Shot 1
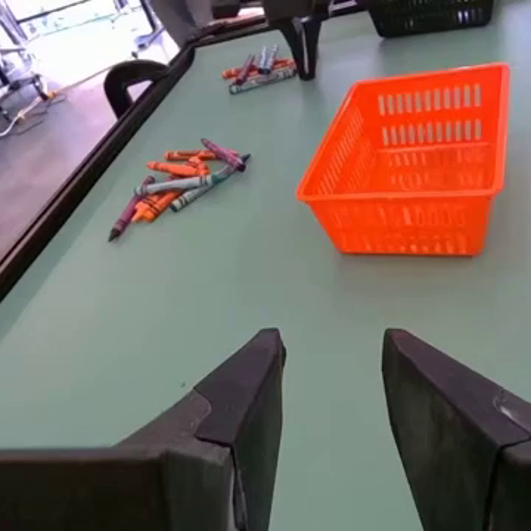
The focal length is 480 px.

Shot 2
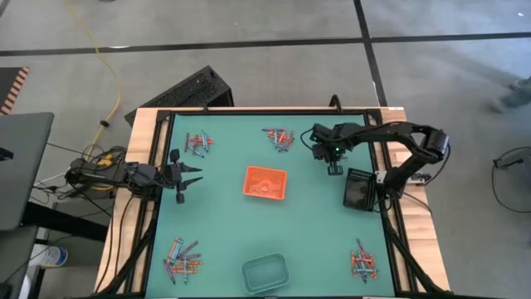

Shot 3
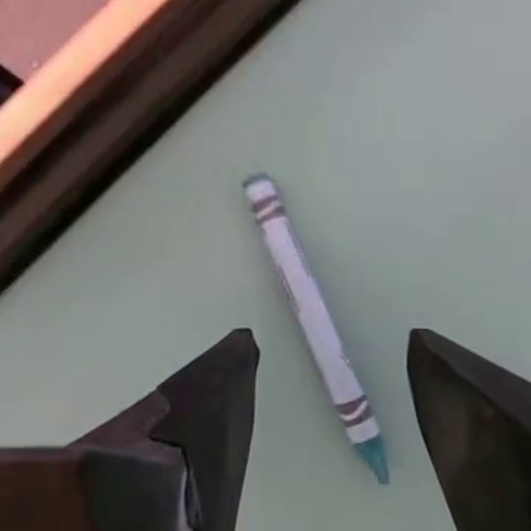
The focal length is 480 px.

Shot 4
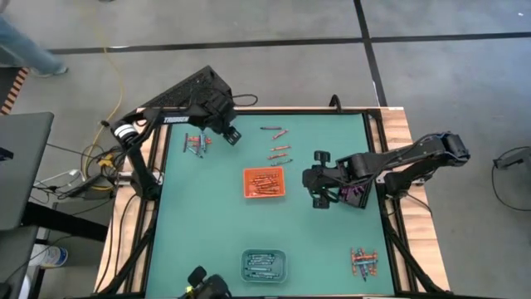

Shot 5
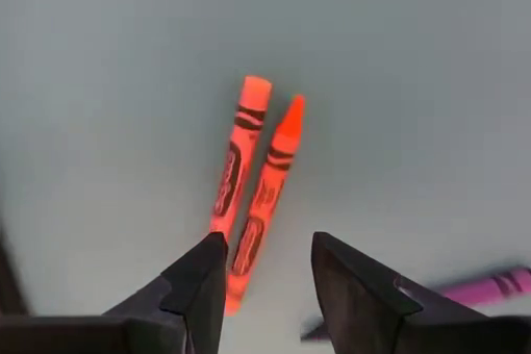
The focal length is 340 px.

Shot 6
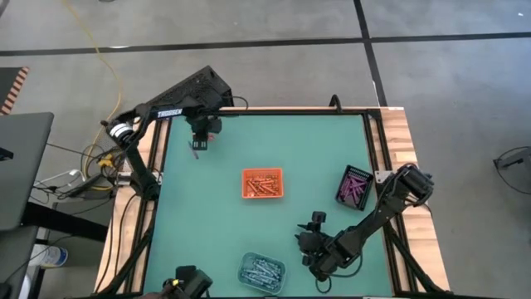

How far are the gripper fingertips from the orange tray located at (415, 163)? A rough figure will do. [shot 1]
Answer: around 299mm
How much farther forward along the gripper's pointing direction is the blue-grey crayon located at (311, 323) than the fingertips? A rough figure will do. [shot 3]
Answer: around 27mm
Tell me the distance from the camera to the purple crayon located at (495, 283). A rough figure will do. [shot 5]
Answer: around 122mm
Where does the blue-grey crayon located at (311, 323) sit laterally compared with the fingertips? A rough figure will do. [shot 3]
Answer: left 3mm
